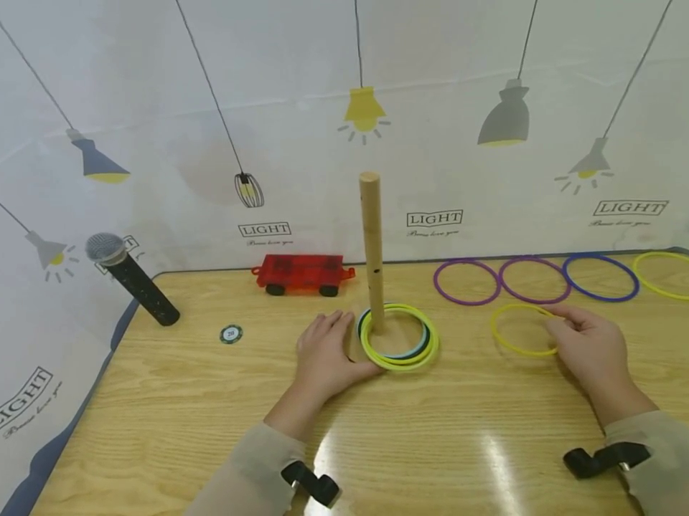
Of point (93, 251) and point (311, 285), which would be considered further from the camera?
point (311, 285)

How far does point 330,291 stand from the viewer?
63.4 cm

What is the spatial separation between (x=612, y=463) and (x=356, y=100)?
0.546 m

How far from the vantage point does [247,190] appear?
0.569 metres

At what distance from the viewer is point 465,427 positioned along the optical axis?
478 mm

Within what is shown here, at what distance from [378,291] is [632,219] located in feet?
1.468

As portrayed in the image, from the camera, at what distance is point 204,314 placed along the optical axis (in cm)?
64.4

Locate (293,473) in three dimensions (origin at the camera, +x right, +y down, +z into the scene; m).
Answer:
(-0.059, 0.271, 0.403)

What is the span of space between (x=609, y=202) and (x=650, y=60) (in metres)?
0.229

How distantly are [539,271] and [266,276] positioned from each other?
480 mm

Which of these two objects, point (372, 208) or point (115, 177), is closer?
point (372, 208)

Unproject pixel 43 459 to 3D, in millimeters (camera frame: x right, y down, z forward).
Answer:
(-408, 304, 465)

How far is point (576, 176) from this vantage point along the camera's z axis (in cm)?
54.4

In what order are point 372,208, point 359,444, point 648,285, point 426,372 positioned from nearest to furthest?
1. point 372,208
2. point 359,444
3. point 426,372
4. point 648,285

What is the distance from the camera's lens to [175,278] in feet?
2.355

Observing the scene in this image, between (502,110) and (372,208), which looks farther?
(502,110)

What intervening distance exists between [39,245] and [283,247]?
36.5 centimetres

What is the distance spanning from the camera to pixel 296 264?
2.184ft

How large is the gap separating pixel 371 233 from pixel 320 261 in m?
0.283

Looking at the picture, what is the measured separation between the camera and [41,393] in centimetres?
45.3

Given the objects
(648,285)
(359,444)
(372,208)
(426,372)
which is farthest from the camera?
(648,285)

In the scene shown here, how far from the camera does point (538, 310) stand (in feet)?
1.774

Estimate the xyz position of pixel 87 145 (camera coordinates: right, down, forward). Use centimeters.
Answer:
(-36.9, -17.9, 49.6)
